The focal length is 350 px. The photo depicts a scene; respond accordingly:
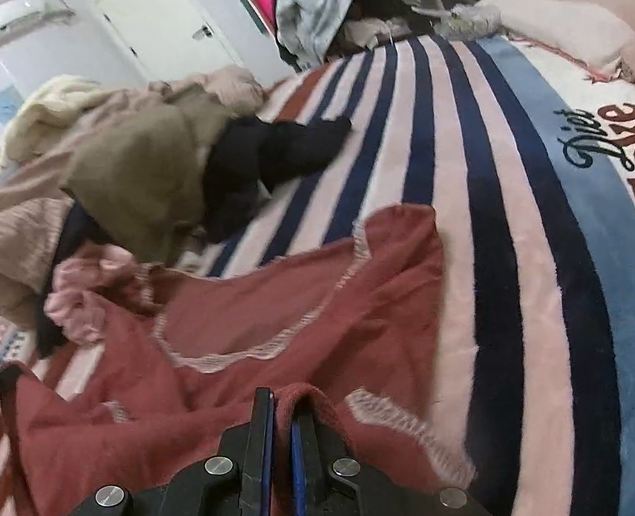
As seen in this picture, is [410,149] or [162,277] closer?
[162,277]

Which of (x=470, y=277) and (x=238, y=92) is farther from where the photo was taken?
(x=238, y=92)

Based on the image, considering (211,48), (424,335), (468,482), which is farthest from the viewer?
(211,48)

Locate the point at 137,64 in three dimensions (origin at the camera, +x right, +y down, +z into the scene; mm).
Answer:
(-1663, -1999, 2711)

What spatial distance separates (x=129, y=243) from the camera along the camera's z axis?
1.252ft

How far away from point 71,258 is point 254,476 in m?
0.427

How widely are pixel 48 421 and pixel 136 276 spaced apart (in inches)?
7.71

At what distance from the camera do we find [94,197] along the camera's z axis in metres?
0.343

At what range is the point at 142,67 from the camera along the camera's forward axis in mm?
2738

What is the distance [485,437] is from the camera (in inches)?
5.85

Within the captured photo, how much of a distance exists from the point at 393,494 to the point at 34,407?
0.270 metres

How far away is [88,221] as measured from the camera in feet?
1.163

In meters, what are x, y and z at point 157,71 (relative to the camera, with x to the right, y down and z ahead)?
(-1.447, -1.878, 2.760)

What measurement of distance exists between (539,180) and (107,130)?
1.610 ft

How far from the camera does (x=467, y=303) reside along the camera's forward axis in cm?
21.7

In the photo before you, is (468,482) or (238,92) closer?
(468,482)

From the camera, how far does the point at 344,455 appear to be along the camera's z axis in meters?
0.082

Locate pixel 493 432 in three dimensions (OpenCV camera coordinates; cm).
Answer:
(9.6, 8.6, 14.8)

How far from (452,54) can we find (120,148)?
69.1cm

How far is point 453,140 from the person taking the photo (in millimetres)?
379

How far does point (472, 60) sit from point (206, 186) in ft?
1.895

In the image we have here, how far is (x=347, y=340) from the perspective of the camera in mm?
195

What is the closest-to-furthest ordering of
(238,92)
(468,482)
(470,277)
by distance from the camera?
(468,482), (470,277), (238,92)
